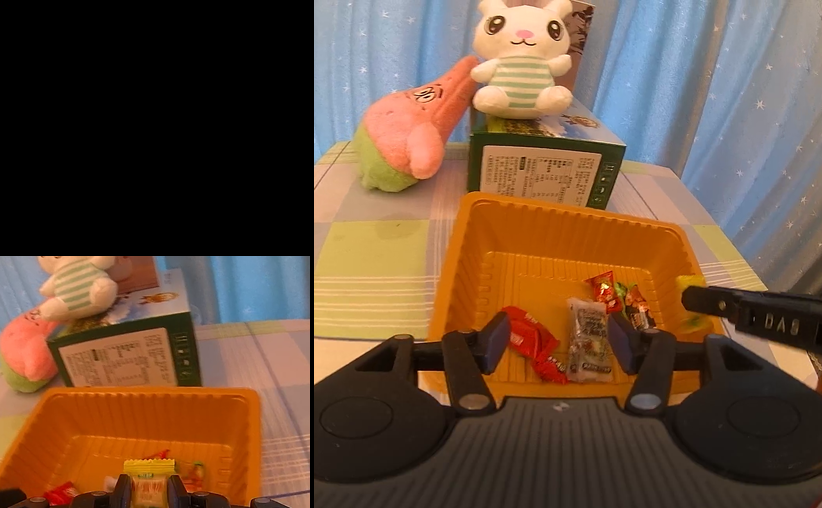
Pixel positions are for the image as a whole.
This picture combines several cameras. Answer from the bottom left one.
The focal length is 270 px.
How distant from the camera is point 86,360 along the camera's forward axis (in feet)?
1.250

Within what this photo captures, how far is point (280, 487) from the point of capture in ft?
0.838

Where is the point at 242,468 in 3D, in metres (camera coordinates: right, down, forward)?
(0.080, 0.077, 0.234)

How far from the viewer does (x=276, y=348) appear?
461 mm

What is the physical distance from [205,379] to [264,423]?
0.418 feet

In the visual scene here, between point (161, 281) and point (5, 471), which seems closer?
point (5, 471)

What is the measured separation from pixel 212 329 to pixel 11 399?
1.417 feet

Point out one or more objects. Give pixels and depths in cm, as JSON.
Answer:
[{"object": "yellow-green candy", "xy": [148, 492], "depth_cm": 13.4}, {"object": "tray", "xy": [150, 393], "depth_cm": 31.1}]

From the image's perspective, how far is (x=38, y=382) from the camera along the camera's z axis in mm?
482

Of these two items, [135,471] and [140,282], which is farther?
[140,282]

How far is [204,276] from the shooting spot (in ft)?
1.823

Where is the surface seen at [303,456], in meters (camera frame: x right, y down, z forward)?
(0.171, 0.080, 0.278)

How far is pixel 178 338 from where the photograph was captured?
355 millimetres

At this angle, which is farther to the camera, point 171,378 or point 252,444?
point 171,378

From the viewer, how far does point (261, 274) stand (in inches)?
23.67

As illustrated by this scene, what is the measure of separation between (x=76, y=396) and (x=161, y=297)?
188 mm

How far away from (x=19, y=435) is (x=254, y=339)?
42.7 centimetres

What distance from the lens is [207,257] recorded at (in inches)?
21.12
